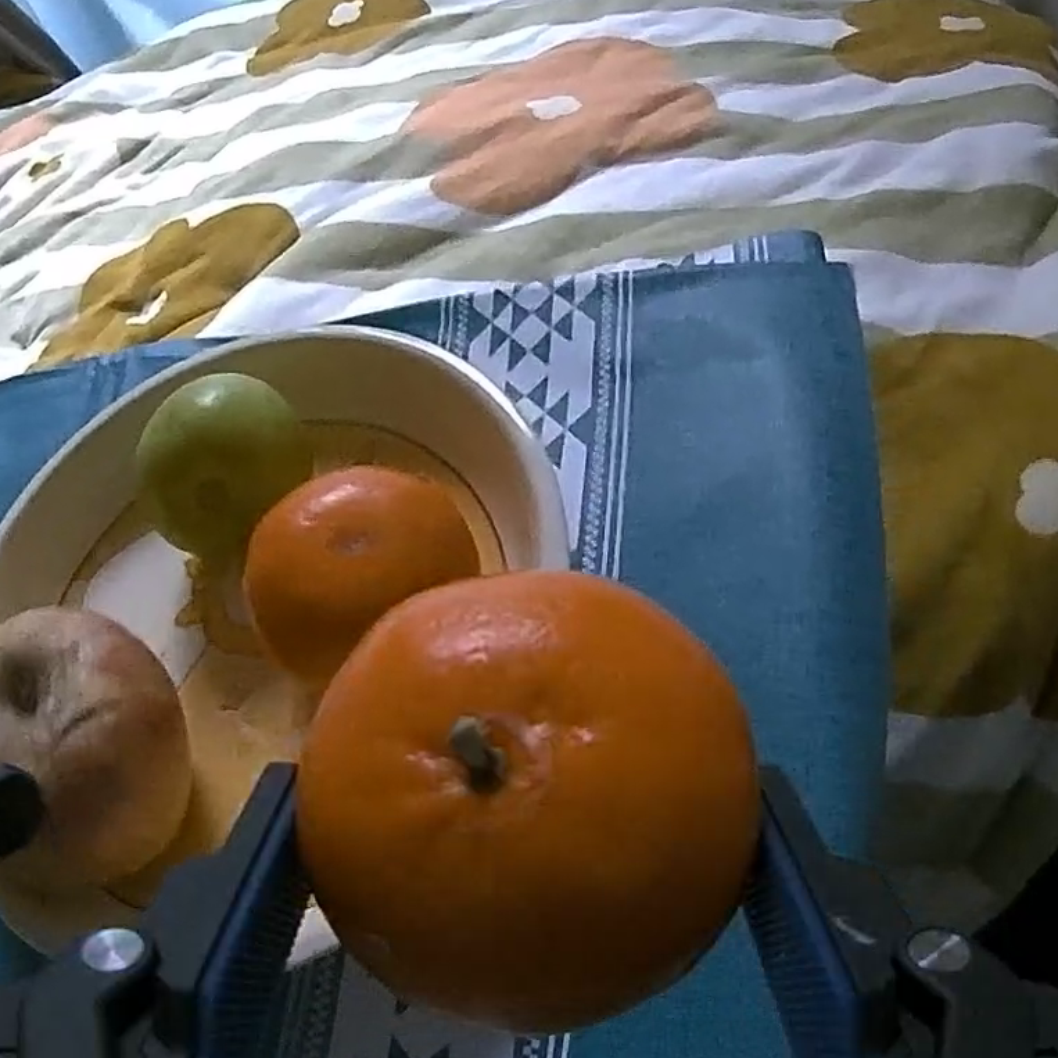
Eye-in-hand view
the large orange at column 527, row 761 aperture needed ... 5.4 cm.
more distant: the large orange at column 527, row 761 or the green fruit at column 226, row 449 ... The green fruit.
